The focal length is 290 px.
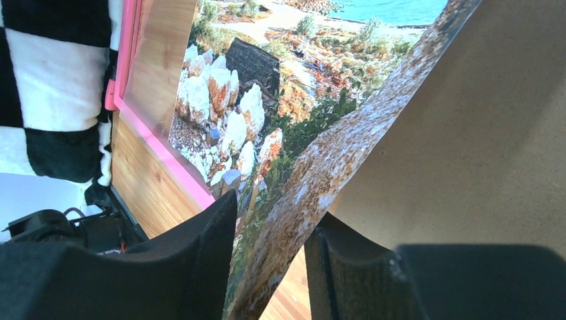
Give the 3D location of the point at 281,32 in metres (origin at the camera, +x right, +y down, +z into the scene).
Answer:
(0.001, -0.091, 0.207)

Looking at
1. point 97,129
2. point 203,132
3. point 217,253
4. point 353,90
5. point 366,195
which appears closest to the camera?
point 217,253

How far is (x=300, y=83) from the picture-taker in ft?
0.64

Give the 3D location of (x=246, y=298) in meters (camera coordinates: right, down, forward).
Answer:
(-0.013, 0.054, 0.111)

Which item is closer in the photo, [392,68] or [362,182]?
[392,68]

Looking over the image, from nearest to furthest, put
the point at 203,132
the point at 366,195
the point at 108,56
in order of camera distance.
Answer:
the point at 366,195
the point at 203,132
the point at 108,56

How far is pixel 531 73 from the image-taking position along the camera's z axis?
0.13m

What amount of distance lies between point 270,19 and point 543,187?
0.20 m

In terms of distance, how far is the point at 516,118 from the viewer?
0.14 m

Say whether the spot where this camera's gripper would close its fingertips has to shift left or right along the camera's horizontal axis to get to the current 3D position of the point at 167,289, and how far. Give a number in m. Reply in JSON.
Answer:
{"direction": "left", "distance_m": 0.017}

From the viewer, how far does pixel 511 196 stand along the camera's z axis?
137 mm

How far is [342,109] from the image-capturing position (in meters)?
0.17

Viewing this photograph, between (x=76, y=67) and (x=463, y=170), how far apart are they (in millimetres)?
546

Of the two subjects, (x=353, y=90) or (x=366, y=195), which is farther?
(x=366, y=195)

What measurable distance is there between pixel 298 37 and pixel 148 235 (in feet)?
1.34

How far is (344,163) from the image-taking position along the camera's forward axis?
0.12 meters

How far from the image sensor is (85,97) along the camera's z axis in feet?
1.60

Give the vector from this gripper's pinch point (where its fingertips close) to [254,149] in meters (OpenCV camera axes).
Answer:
(-0.014, -0.026, 0.075)

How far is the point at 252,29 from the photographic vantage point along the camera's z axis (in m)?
0.23

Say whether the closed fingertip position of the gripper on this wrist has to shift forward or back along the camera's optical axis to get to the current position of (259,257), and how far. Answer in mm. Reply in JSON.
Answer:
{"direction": "back", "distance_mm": 27}

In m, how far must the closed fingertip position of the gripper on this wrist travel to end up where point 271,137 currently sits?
0.07

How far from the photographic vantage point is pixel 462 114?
0.15 meters

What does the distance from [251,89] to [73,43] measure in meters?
0.39

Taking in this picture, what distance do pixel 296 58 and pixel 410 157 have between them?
0.10 meters

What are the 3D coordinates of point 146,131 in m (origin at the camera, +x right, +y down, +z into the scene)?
(-0.185, -0.037, 0.395)

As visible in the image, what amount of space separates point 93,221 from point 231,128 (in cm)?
39.5

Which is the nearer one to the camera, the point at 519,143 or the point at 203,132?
the point at 519,143
